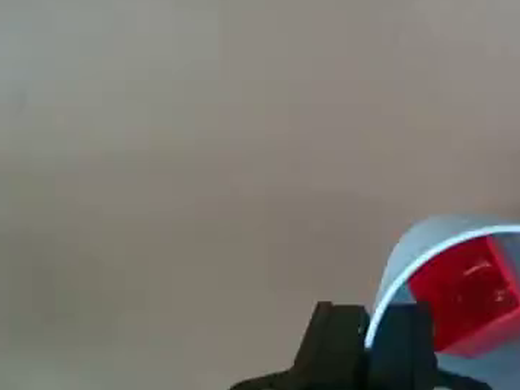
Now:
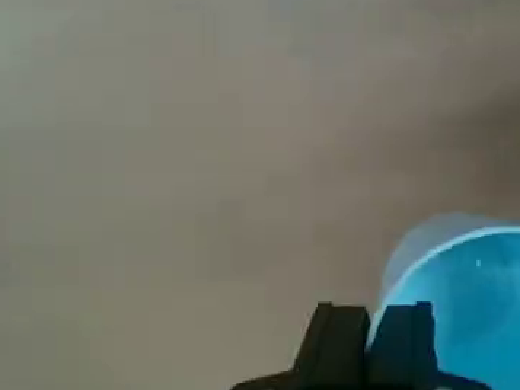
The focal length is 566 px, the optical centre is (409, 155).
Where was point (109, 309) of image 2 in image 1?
[80, 144]
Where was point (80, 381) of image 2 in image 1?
[46, 213]
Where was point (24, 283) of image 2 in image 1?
[28, 102]
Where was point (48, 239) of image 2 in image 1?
[53, 63]
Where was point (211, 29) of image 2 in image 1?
out of view
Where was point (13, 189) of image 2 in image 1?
[40, 10]
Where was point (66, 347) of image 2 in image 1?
[43, 174]
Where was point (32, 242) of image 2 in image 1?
[42, 63]
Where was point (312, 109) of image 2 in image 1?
out of view
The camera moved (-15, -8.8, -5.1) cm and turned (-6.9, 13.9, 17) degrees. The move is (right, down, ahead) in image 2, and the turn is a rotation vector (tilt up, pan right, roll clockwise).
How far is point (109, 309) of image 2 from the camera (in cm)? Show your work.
Same point in image 1: (80, 144)
Lens distortion: small
Corrected for the turn = (80, 144) rotated by (6.9, -13.9, -17) degrees = (-133, 207)
Disparity in x = -133 - 109 = -242 px
Pixels from centre = -133 - 409 = -542 px
Depth = (focal length · move right - pixels from centre · move ahead) / disparity = (566 · (-15) - (-542) · (-5.1)) / (-242) = (-8490 - 2764.2) / (-242) = -11254.2 / (-242) = 46.5 cm
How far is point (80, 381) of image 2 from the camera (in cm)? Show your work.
Same point in image 1: (46, 213)
Lens distortion: small
Corrected for the turn = (46, 213) rotated by (6.9, -13.9, -17) degrees = (-144, 297)
Disparity in x = -144 - 80 = -224 px
Pixels from centre = -144 - 409 = -553 px
Depth = (focal length · move right - pixels from centre · move ahead) / disparity = (566 · (-15) - (-553) · (-5.1)) / (-224) = (-8490 - 2820.3) / (-224) = -11310.3 / (-224) = 50.5 cm
